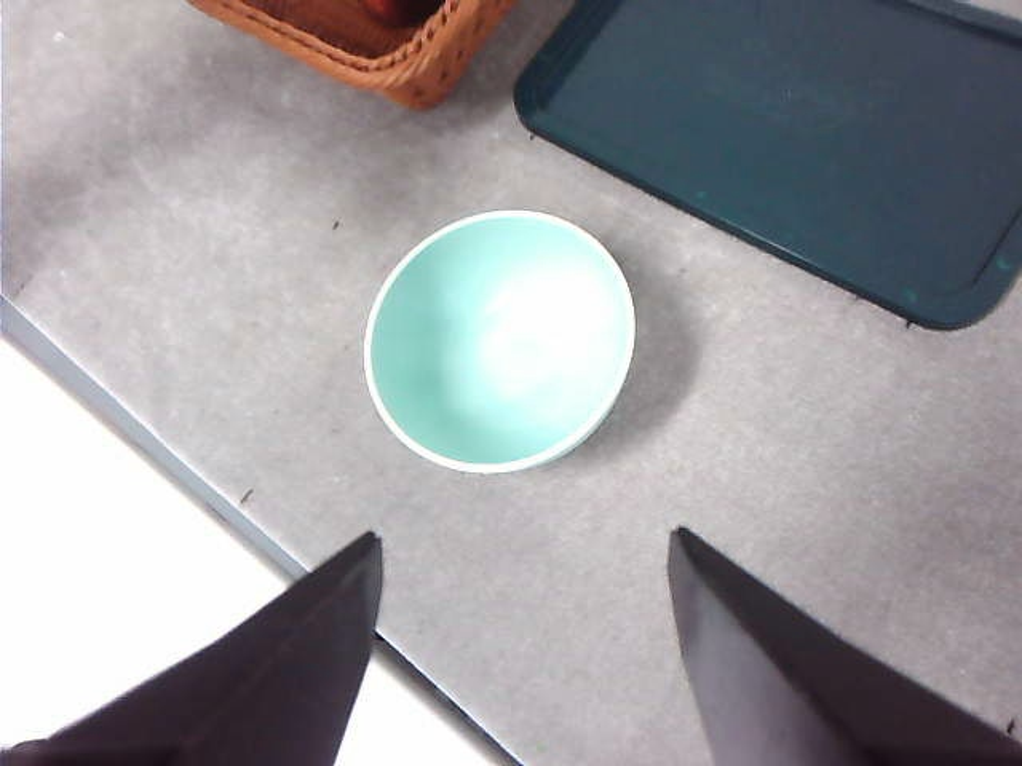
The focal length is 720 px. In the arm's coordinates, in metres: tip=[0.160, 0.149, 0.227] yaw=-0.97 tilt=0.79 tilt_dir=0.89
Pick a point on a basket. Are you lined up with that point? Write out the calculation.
Basket: pixel (412, 64)
Going straight down, the gripper lands at: (652, 626)
Error right in the picture ≈ -0.097 m
Error up in the picture ≈ 0.263 m
Picture right, in the arm's axes = (cos(yaw), sin(yaw)) = (cos(-0.97), sin(-0.97)) = (0.565, -0.825)
Picture up, in the arm's axes = (-sin(yaw), cos(yaw)) = (0.825, 0.565)
Move = error right * picture right + error up * picture up = -0.097 * (0.565, -0.825) + 0.263 * (0.825, 0.565) = (0.162, 0.229) m
Target = tip + move = (0.160, 0.149) + (0.162, 0.229) = (0.322, 0.378) m
Distance to move = sqrt(0.162^2 + 0.229^2) = 0.281 m
Lined up (within 0.02 m)? 0.281 >= 0.02, so no
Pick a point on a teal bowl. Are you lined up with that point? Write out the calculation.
Teal bowl: pixel (502, 327)
Going straight down, the gripper lands at: (652, 626)
Error right in the picture ≈ -0.068 m
Error up in the picture ≈ 0.146 m
Picture right, in the arm's axes = (cos(yaw), sin(yaw)) = (cos(-0.97), sin(-0.97)) = (0.565, -0.825)
Picture up, in the arm's axes = (-sin(yaw), cos(yaw)) = (0.825, 0.565)
Move = error right * picture right + error up * picture up = -0.068 * (0.565, -0.825) + 0.146 * (0.825, 0.565) = (0.082, 0.139) m
Target = tip + move = (0.160, 0.149) + (0.082, 0.139) = (0.242, 0.288) m
Distance to move = sqrt(0.082^2 + 0.139^2) = 0.161 m
Lined up (within 0.02 m)? 0.161 >= 0.02, so no
